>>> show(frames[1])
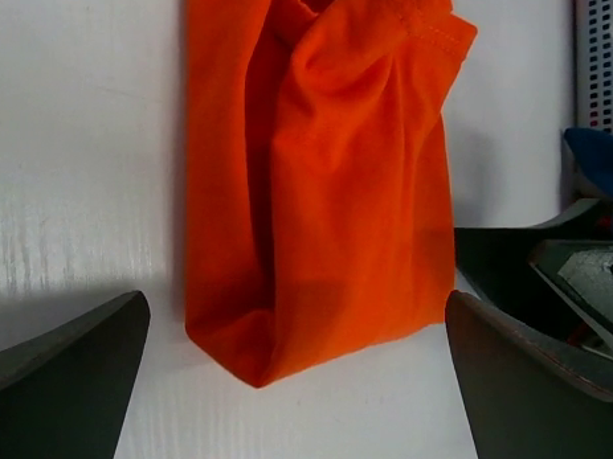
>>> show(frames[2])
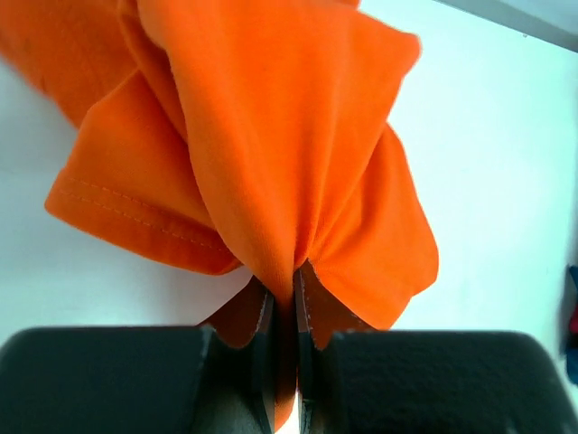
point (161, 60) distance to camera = 11.0 cm.
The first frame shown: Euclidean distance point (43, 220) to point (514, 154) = 38.8 cm.
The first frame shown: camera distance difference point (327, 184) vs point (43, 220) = 4.2 cm.
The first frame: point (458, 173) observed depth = 33.7 cm.
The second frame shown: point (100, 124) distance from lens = 11.3 cm.
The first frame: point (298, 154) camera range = 16.4 cm.
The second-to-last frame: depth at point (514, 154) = 43.0 cm.
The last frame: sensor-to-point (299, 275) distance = 11.8 cm.
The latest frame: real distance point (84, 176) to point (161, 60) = 4.7 cm.
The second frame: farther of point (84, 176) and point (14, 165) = Point (14, 165).
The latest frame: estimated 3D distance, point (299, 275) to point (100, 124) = 8.1 cm.
